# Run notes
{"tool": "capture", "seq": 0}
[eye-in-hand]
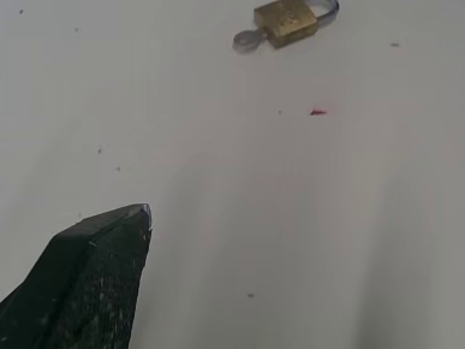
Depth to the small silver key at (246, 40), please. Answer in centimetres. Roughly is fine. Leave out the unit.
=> 22
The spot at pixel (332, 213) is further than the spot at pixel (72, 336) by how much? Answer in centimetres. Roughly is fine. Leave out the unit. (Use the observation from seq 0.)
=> 11
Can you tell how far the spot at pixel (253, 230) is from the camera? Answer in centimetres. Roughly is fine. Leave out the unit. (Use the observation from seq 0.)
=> 17
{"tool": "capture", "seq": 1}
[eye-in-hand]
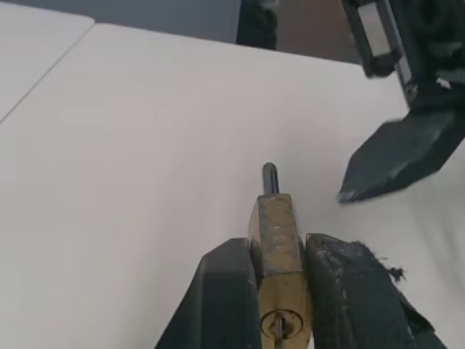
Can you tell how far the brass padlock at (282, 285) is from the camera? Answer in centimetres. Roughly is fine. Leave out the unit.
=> 9
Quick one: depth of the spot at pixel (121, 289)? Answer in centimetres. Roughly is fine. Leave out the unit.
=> 28
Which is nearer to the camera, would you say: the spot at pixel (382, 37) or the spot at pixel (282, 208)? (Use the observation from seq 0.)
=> spot at pixel (282, 208)
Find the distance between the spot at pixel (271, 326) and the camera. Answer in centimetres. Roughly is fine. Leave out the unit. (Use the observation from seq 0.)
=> 15
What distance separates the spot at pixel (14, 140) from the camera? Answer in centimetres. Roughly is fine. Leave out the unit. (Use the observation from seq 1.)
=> 38
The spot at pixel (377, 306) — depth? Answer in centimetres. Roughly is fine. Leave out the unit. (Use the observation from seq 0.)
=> 15
